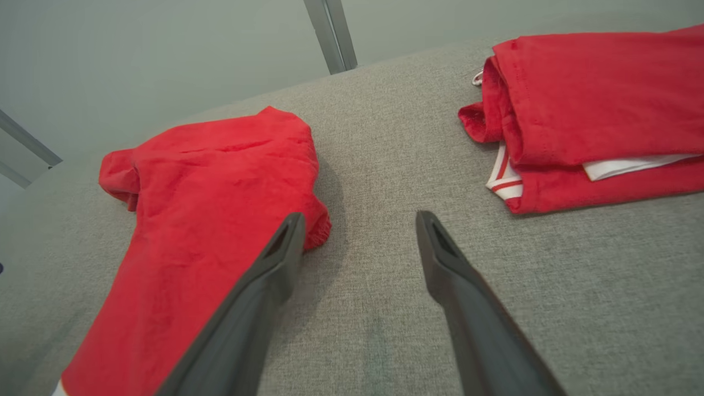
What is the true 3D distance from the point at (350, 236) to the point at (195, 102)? Measured point to point, the point at (350, 236) and the point at (195, 102) are 693 mm apart.
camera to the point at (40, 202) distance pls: The point at (40, 202) has a depth from the camera of 377 mm.
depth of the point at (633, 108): The point at (633, 108) has a depth from the camera of 158 mm.
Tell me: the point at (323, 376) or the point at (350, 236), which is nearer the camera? When the point at (323, 376) and the point at (350, 236) are compared by distance to the camera, the closer is the point at (323, 376).
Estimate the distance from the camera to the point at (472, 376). The point at (472, 376) sits 62 mm from the camera.
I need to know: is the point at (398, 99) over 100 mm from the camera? yep
